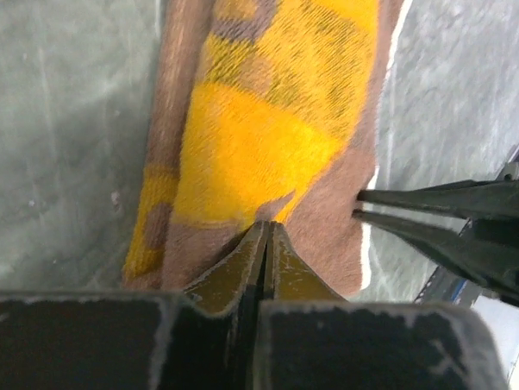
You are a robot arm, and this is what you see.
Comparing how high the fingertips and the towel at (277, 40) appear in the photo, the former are lower.
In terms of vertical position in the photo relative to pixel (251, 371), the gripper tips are further up.
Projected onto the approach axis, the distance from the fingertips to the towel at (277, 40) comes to 3.8 centimetres.
